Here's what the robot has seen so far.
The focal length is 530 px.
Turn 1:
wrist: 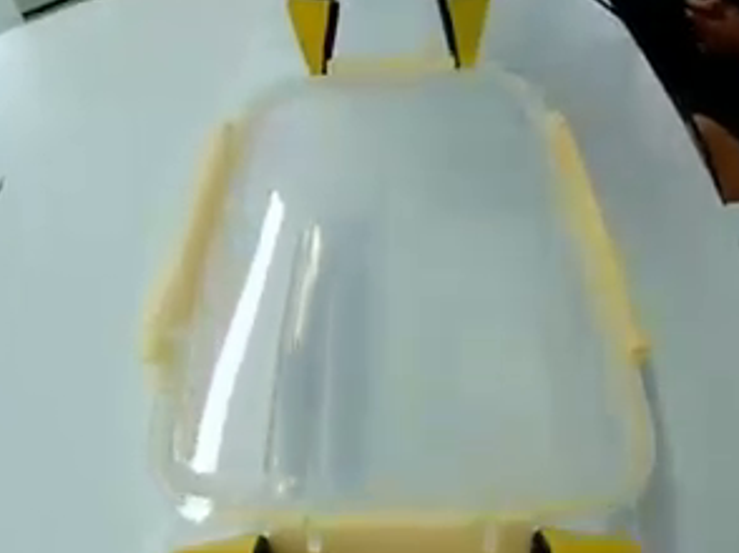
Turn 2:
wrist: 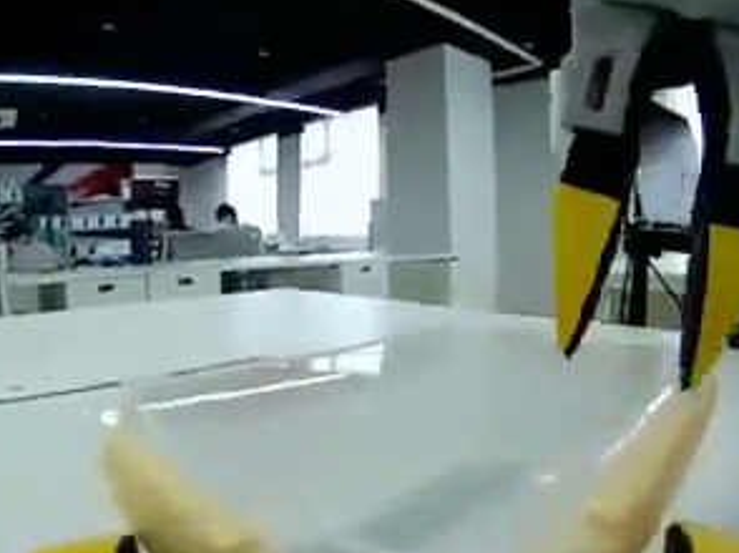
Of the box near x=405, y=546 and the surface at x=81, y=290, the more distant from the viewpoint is the surface at x=81, y=290.
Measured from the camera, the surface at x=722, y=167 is 13.1 centimeters away.
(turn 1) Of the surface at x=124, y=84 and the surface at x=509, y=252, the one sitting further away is the surface at x=124, y=84.
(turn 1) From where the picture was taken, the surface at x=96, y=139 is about 40.4 centimeters away.
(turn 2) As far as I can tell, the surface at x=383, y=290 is 331.1 centimeters from the camera.
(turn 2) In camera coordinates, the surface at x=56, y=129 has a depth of 546.9 centimeters.
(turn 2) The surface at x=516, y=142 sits 489.5 centimeters from the camera.
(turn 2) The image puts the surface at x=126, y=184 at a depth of 549.9 centimeters.
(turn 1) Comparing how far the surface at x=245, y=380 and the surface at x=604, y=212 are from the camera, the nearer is the surface at x=245, y=380.
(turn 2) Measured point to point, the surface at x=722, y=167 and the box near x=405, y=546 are 18.4 centimeters apart.
